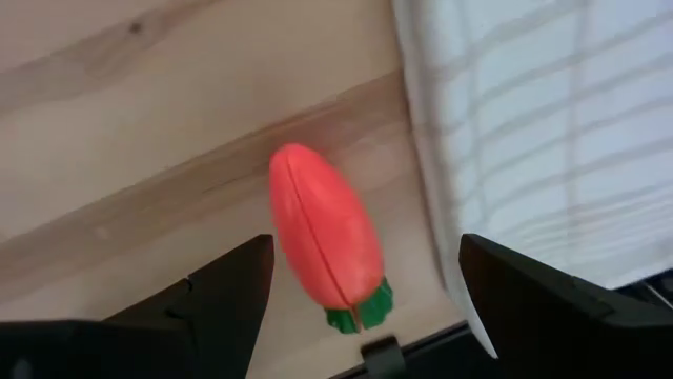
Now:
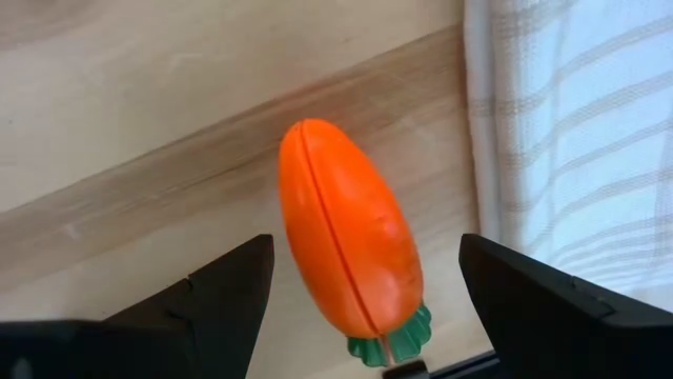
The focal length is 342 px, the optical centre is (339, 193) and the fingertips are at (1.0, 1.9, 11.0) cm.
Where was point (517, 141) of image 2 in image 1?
[448, 155]
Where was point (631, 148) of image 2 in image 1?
[540, 156]
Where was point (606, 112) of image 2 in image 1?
[515, 130]
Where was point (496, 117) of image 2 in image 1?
[432, 137]
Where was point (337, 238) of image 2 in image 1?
[314, 233]
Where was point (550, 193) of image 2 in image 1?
[480, 192]
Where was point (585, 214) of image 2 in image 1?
[511, 206]
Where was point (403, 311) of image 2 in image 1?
[368, 286]
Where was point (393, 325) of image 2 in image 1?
[361, 298]
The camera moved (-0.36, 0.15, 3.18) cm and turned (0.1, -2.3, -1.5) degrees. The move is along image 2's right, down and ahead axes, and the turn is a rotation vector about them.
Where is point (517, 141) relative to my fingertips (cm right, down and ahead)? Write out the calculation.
In image 1: (448, 155)
Lens distortion: small
Corrected for the turn = (448, 155) rotated by (-0.1, 2.3, 1.5) degrees = (464, 158)
Disparity in x = 464 - 517 = -53 px
Pixels from centre = 464 - 339 = 125 px
Depth = (focal length * move right - pixels from centre * move ahead) / disparity = (342 * (-0.36) - 125 * 3.18) / (-53) = (-123.12 - 397.5) / (-53) = -520.62 / (-53) = 9.8 cm
Right of the camera = (x - centre x) * depth / focal length = (517 - 339) * 9.8 / 342 = 5.1 cm
Down from the camera = (y - centre y) * depth / focal length = (141 - 193) * 9.8 / 342 = -1.5 cm
Offset = (right, down, depth) - fingertips = (5.1, -1.5, 9.8) - (1.0, 1.9, 11.0) = (4.1, -3.4, -1.2) cm
Between the fingers? no
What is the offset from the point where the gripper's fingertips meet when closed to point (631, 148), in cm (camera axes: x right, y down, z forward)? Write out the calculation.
In image 1: (540, 156)
Lens distortion: small
Corrected for the turn = (540, 156) rotated by (-0.1, 2.3, 1.5) degrees = (560, 161)
Disparity in x = 560 - 631 = -71 px
Pixels from centre = 560 - 339 = 221 px
Depth = (focal length * move right - pixels from centre * move ahead) / disparity = (342 * (-0.36) - 221 * 3.18) / (-71) = (-123.12 - 702.78) / (-71) = -825.9 / (-71) = 11.6 cm
Right of the camera ~ 10.1 cm
Down from the camera ~ -1.5 cm
Offset = (right, down, depth) - fingertips = (10.1, -1.5, 11.6) - (1.0, 1.9, 11.0) = (9.1, -3.4, 0.6) cm
Between the fingers? no
